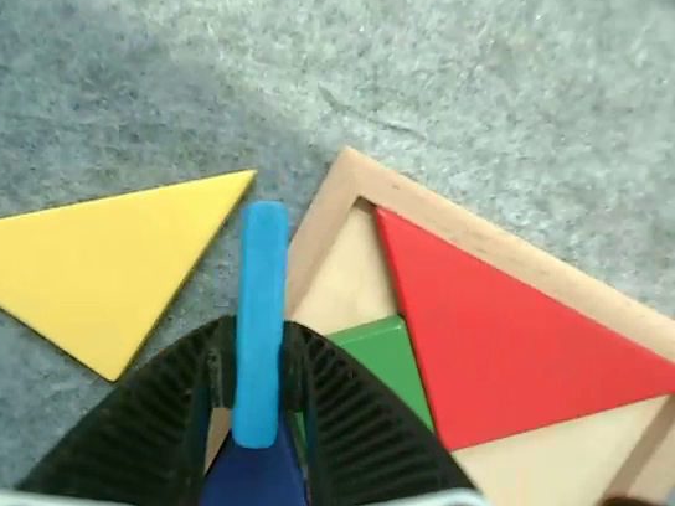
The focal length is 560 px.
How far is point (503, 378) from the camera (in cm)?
14.5
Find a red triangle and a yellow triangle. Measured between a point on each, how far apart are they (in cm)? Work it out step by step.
Red triangle: pixel (514, 362), depth ≈ 14.4 cm
Yellow triangle: pixel (88, 272), depth ≈ 14.7 cm
Difference in the image plane ≈ 11.3 cm
Depth difference = 14.7 - 14.4 = 0.3 cm
Straight-line distance = √(difference in the image plane² + depth difference²) = √(11.3² + 0.3²) = 11.3 cm
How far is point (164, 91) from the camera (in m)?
0.150
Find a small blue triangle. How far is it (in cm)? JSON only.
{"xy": [254, 486], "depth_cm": 15.3}
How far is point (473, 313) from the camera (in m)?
0.143
